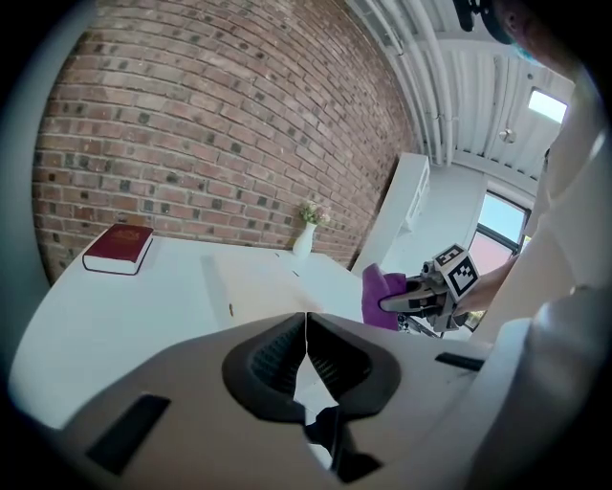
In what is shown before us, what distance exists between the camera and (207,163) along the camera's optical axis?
1.482 feet

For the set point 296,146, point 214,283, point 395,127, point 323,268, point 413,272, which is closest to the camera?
point 214,283

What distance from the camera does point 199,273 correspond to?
391 millimetres

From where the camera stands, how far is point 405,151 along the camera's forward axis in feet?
4.610

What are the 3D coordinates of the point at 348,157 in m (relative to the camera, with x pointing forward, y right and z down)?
(0.890, 0.281, -0.590)

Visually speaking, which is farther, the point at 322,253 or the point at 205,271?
the point at 322,253

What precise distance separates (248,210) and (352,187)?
0.796m

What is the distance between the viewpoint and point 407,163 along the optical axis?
1.192 meters

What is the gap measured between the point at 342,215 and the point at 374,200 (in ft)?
1.651

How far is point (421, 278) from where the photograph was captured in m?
0.257

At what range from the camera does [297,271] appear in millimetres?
695

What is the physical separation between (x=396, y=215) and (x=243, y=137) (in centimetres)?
137.7

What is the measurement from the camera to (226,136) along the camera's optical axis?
444 millimetres

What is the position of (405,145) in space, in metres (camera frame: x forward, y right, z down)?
(1.355, 1.186, -1.175)

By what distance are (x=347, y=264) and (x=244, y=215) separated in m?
1.237

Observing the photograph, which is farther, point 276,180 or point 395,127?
point 395,127

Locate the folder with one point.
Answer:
(251,283)

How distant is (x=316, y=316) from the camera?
9.9 cm
